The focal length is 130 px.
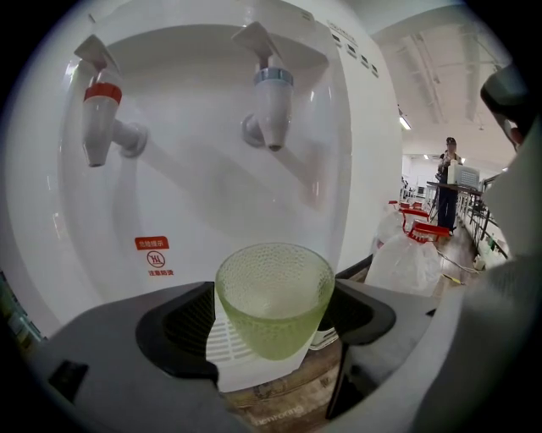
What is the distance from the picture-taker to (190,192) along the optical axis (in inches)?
3.86

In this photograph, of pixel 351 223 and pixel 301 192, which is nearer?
pixel 301 192

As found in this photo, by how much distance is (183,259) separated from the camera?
0.105m

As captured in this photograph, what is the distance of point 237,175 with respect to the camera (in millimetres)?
108

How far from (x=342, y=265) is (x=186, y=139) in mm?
819

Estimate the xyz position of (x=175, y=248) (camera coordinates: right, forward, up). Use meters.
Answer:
(-0.089, 0.101, -0.029)

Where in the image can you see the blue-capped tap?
[272, 105]

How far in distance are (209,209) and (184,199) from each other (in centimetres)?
2.4

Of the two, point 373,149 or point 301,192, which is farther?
point 373,149

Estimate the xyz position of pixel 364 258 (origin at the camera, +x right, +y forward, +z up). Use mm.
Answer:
(651, 752, -293)

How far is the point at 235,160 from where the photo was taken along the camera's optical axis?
0.341ft

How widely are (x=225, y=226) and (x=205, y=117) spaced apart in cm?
9.9

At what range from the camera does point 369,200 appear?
0.609 metres

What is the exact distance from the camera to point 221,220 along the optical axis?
112 millimetres

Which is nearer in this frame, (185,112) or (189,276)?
(185,112)

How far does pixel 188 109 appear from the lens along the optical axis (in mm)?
78

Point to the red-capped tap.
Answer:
(102, 117)

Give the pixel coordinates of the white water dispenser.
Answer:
(203,195)

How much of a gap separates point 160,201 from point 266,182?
98 mm

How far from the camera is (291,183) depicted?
0.127 meters
